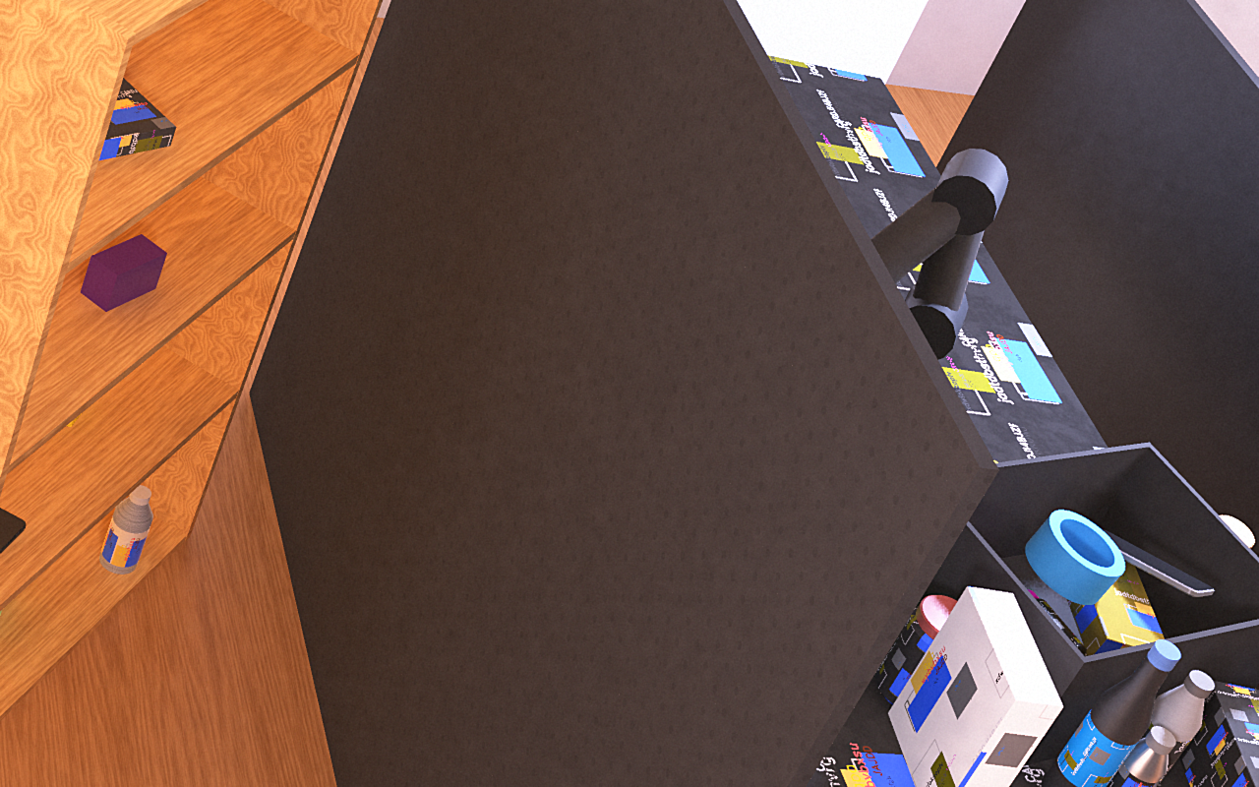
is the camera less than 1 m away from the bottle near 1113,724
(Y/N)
N
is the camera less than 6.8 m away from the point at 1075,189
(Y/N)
Y
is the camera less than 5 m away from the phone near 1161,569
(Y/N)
Y
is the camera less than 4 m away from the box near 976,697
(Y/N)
Y
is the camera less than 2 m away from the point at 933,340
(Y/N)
N
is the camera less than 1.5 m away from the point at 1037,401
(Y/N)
N
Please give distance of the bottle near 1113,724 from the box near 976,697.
0.18 m
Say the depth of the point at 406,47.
3.44 m
